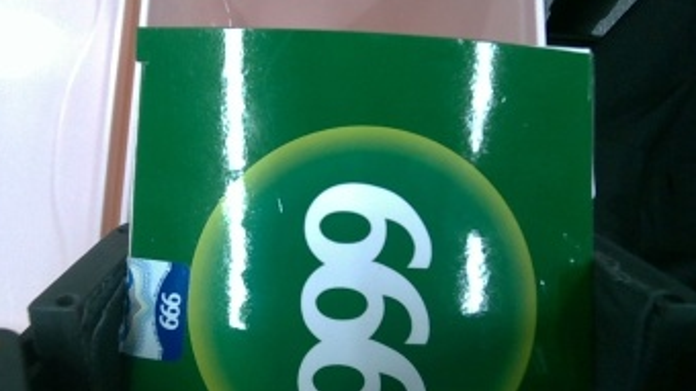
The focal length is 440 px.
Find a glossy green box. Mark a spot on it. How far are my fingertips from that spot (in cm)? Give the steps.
Where the fingertips would meet: pixel (337, 238), depth ≈ 11.2 cm
Glossy green box: pixel (365, 175), depth ≈ 7.3 cm
Ahead = object depth − fingertip depth = 7.3 − 11.2 = -3.9 cm
Right of the fingertips ≈ 0.1 cm
Down from the fingertips ≈ -1.3 cm
Total distance = √(ahead² + right² + down²) = √((-3.9)² + 0.1² + (-1.3)²) = 4.1 cm
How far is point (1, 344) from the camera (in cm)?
6.2
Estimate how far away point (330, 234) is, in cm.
7.2
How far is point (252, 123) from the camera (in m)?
0.073
